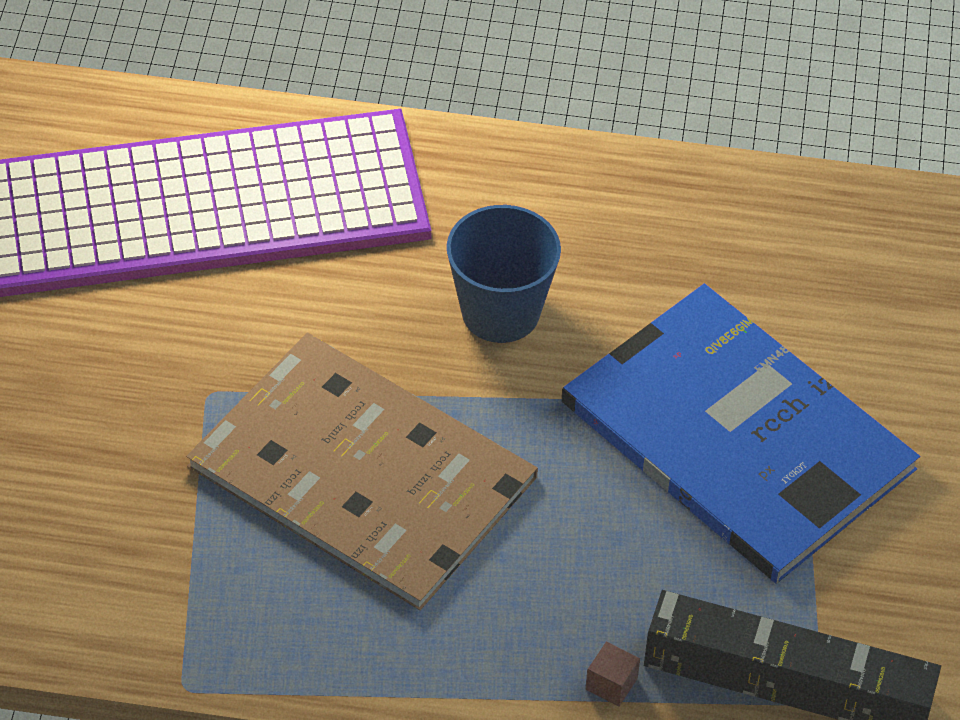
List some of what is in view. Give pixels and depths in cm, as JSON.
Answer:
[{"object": "book", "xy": [740, 431], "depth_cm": 213.9}]

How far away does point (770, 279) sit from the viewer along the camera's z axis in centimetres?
225.1

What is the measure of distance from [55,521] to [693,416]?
46.6cm

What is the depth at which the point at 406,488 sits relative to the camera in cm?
210.5

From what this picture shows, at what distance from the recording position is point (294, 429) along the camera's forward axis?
2.135m

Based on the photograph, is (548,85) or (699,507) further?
(548,85)

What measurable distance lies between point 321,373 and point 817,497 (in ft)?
1.226

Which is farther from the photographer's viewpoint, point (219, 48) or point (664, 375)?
point (219, 48)

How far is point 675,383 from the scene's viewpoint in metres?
2.165

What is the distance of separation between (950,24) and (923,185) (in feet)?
3.374

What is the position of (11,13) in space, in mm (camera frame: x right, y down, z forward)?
(-521, -385, 3274)

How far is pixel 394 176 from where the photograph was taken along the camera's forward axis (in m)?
2.284

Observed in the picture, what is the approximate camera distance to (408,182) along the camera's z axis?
7.494 ft

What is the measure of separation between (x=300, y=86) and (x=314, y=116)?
88.0cm

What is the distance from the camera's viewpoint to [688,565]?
2085 millimetres

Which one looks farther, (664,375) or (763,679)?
(664,375)

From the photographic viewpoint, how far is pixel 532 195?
229.8 cm

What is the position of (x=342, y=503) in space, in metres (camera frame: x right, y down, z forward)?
(-0.098, 0.102, 2.095)
